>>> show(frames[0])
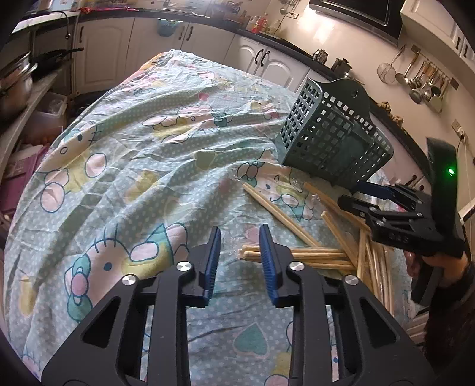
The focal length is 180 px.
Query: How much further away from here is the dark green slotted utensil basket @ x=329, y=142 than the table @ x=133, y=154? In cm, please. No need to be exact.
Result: ~5 cm
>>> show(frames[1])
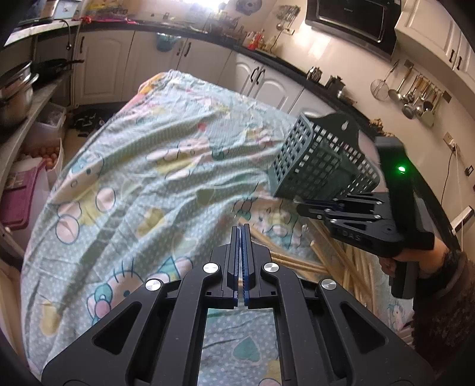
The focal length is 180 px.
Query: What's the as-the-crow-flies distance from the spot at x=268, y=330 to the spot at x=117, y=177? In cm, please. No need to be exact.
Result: ~24 cm
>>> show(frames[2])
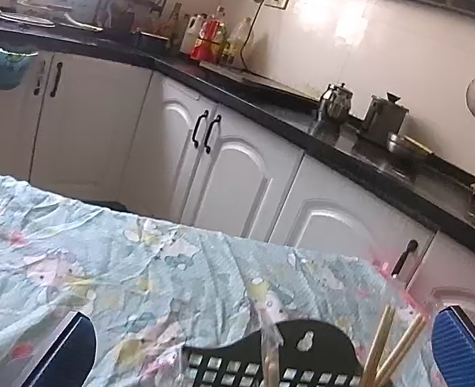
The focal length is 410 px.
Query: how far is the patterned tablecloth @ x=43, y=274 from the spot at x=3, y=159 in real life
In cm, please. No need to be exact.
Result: ~110 cm
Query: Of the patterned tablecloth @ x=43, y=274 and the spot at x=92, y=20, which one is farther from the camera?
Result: the spot at x=92, y=20
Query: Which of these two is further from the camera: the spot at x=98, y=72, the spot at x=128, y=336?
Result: the spot at x=98, y=72
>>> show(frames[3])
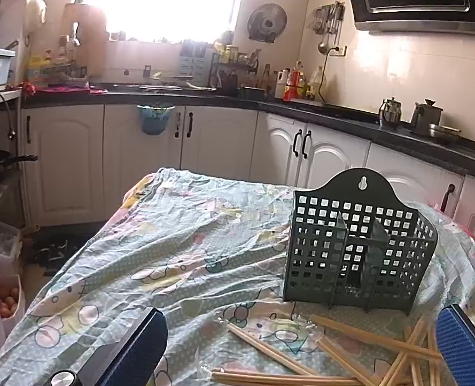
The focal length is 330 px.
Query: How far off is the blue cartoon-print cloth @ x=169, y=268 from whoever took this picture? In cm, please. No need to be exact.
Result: ~42 cm
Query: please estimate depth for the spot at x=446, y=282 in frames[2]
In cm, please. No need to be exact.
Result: ~73 cm
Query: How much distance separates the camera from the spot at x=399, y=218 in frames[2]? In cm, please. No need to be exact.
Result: ~82 cm
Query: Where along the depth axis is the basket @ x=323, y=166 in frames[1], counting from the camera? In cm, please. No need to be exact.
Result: ~24 cm
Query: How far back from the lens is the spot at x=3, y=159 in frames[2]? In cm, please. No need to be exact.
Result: ~133 cm
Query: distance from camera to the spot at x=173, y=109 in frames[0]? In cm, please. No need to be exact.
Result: ~24 cm
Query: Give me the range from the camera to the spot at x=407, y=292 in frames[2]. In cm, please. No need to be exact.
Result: ~75 cm
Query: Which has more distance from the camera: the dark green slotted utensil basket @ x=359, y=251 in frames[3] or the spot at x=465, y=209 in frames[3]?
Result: the spot at x=465, y=209 in frames[3]
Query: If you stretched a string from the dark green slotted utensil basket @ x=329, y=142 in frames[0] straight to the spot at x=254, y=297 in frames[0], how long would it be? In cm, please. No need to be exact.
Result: ~21 cm
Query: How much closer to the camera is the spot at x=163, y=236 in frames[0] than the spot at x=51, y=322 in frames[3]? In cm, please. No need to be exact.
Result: 17 cm
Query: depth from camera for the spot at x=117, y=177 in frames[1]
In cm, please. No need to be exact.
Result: ~19 cm
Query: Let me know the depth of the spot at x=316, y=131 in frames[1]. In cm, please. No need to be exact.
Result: ~28 cm
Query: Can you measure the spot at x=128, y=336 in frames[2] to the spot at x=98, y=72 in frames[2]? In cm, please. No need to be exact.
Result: ~123 cm
